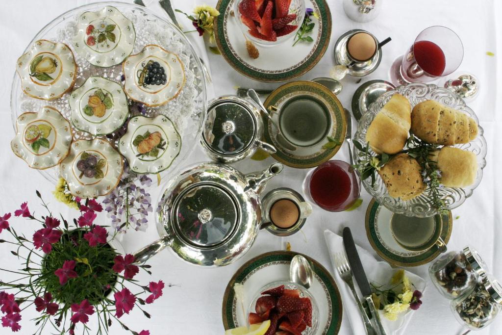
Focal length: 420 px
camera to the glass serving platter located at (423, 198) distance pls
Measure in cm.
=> approx. 61.1 cm
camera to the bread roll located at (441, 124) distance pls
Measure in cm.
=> approx. 56.8 cm
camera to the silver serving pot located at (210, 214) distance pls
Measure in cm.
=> approx. 61.9 cm
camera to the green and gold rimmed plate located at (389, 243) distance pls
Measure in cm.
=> approx. 73.1 cm
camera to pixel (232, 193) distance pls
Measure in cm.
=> approx. 62.8 cm
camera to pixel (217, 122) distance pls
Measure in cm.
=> approx. 67.5 cm
